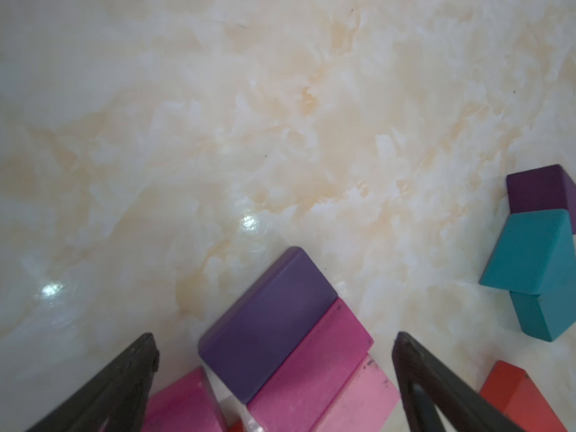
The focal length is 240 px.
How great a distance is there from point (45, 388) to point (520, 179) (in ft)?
0.925

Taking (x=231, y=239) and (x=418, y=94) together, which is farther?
(x=418, y=94)

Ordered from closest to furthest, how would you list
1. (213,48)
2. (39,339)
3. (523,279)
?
(39,339), (213,48), (523,279)

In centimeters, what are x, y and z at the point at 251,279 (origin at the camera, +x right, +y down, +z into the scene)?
(-1.8, 2.9, 11.9)

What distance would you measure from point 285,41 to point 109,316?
0.512ft

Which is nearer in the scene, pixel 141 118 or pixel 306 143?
pixel 141 118

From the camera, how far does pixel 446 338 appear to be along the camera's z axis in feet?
0.506

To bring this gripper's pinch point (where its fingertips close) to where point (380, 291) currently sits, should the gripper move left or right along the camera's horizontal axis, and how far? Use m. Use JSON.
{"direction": "right", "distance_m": 0.057}

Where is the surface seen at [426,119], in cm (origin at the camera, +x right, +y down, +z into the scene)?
(9.2, -6.0, 16.5)

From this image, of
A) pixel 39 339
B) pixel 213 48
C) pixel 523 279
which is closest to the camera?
pixel 39 339

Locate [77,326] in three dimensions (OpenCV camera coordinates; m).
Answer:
(-0.086, 0.042, 0.095)

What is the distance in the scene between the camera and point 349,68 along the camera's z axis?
0.149 metres

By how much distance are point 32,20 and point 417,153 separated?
0.683ft

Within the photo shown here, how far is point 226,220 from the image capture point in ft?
0.386

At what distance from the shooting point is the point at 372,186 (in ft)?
0.481

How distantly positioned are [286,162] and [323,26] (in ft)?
0.278

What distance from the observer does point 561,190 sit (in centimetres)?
15.7

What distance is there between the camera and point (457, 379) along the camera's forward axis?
73 mm

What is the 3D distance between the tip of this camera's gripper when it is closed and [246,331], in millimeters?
15

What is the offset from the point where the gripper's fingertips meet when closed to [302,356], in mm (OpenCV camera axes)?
(11, 10, 13)

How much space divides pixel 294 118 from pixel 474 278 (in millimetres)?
152

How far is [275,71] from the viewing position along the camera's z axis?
0.133 m

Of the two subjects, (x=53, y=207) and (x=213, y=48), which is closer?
(x=53, y=207)

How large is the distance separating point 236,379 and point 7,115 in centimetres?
13.8

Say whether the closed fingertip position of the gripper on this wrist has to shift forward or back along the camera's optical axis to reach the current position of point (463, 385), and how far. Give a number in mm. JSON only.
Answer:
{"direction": "back", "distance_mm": 25}

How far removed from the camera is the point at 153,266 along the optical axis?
106mm

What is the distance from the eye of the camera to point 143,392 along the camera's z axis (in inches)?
3.41
